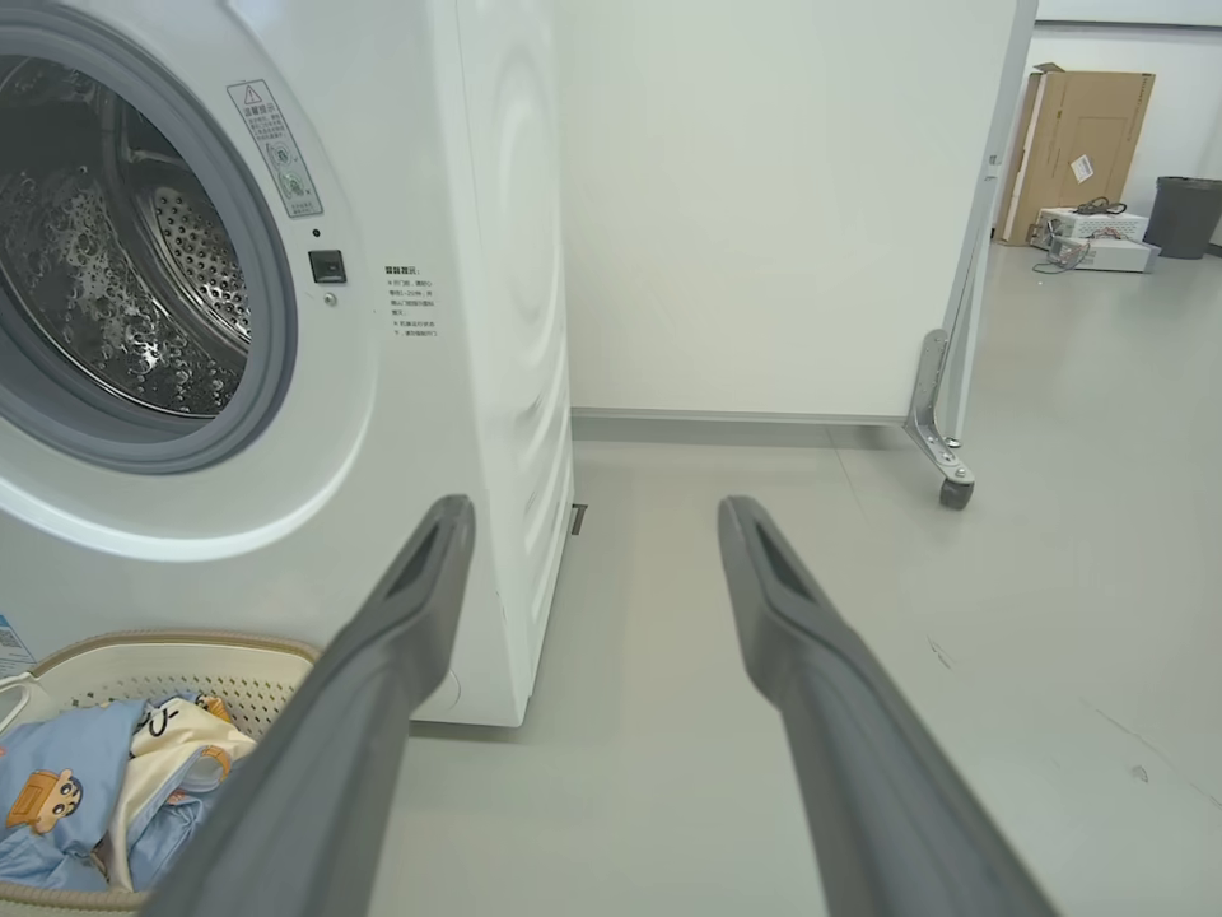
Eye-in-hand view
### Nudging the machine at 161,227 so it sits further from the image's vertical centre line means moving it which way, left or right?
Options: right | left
left

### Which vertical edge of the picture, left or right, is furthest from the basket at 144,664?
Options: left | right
right

